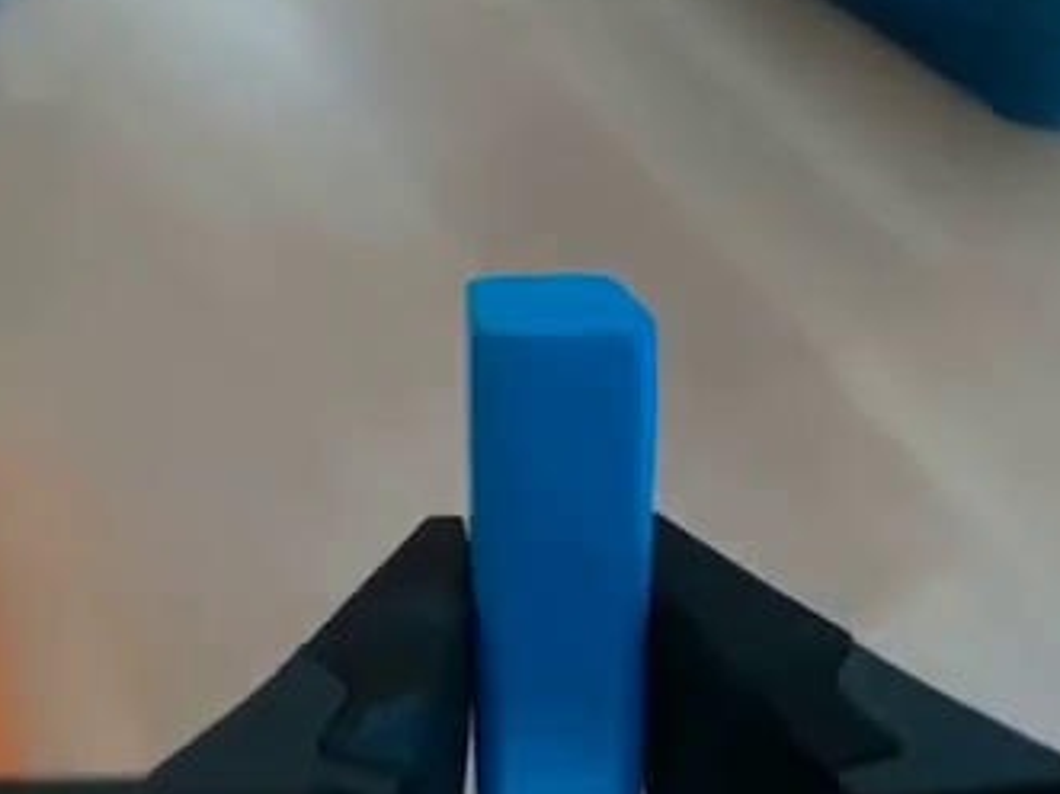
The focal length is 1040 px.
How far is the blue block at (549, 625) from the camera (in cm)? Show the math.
True size ≈ 1.4 cm
Edges: (478, 625), (645, 625)
Size in pixels = 645 - 478 = 167 px
Distance from the camera = focal length * true size / size in pixels = 1040 * 1.4 / 167 = 8.7 cm
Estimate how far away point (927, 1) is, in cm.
24.5
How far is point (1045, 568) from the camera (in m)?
0.217
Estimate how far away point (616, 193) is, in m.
0.278
